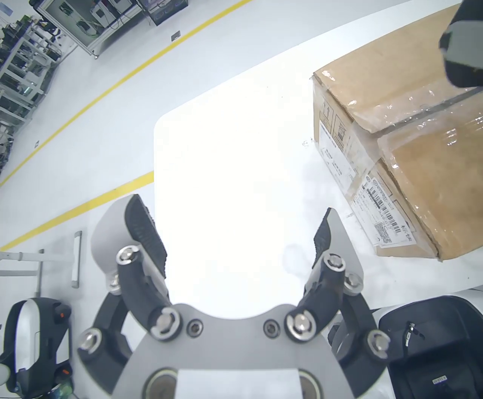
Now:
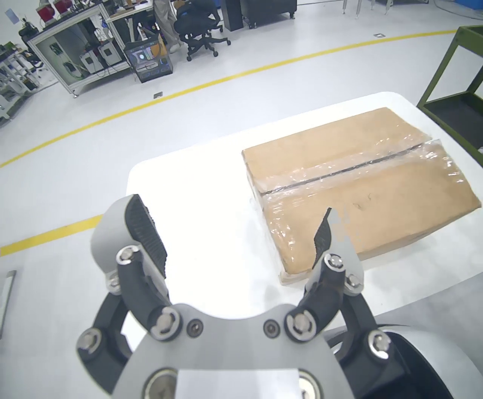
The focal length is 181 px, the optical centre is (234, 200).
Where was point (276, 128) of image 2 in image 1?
[328, 42]
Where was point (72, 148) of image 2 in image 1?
[104, 113]
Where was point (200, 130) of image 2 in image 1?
[227, 70]
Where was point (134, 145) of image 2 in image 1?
[160, 99]
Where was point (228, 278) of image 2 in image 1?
[271, 241]
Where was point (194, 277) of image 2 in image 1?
[233, 239]
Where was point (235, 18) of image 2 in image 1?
out of view
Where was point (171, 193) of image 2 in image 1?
[200, 147]
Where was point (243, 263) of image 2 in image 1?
[290, 225]
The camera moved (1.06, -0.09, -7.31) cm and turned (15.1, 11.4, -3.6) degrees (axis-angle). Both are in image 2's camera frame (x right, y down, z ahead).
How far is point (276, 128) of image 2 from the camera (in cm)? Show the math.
In image 1: (328, 42)
Lens distortion: too large to triangulate
Estimated depth ~ 59.9 cm
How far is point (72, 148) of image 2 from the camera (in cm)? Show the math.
In image 1: (104, 113)
Lens distortion: too large to triangulate
Estimated depth ~ 189.2 cm
